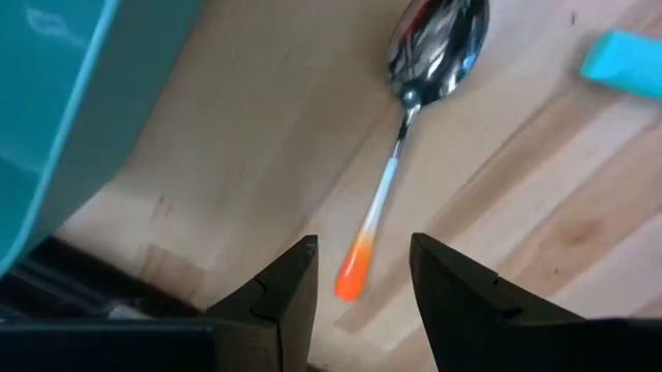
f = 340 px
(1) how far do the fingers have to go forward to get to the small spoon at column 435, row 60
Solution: approximately 4.3 centimeters
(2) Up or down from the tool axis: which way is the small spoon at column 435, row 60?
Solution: up
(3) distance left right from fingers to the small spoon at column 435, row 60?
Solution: 2.9 centimeters to the right
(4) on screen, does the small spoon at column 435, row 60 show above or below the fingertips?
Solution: above
